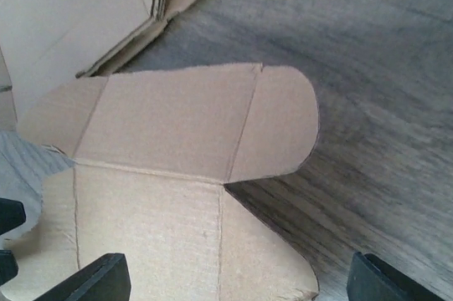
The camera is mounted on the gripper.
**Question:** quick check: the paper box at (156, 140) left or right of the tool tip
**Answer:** left

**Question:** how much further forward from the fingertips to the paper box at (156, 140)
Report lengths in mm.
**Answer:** ~78 mm

